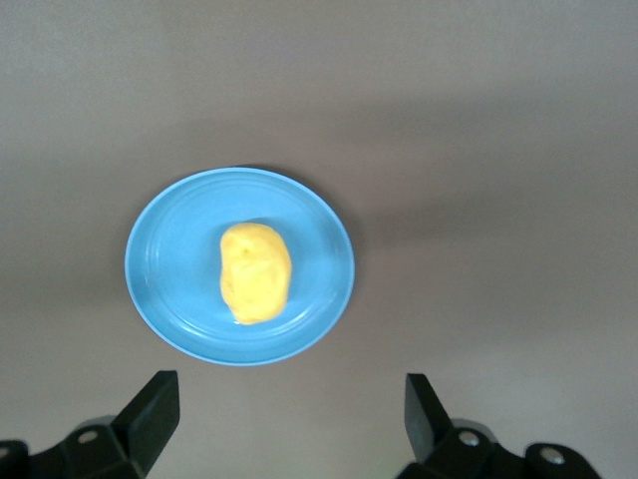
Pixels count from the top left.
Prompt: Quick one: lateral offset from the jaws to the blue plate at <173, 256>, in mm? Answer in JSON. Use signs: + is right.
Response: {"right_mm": -120}

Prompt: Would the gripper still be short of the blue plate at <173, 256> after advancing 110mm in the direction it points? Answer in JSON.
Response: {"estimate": true}

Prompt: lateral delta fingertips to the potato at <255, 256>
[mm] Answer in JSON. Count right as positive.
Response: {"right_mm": -41}

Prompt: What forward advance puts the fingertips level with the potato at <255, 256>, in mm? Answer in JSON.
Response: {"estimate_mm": 154}

